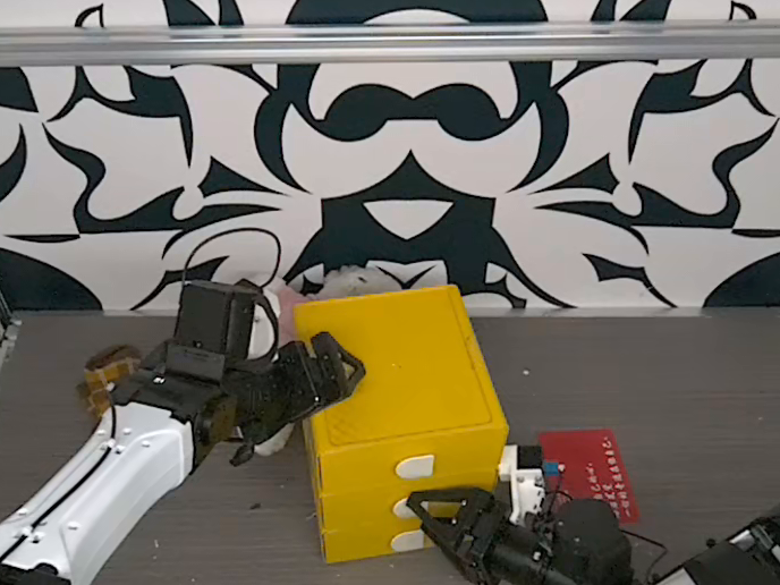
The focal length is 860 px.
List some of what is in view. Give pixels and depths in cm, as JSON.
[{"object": "red postcard", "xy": [591, 466], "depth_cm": 106.3}, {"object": "yellow plastic drawer cabinet", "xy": [423, 413], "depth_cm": 84.2}, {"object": "brown plaid cloth item", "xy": [95, 386], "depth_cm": 112.6}]
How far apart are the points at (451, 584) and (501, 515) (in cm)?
16.6
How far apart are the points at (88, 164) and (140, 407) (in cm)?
56.9
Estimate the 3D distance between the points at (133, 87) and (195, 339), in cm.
45.1
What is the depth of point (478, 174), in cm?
109.9
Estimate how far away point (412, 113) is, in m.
1.052
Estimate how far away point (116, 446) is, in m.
0.585
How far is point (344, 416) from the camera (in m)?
0.834
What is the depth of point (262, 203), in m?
1.126
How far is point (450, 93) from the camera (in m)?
1.017
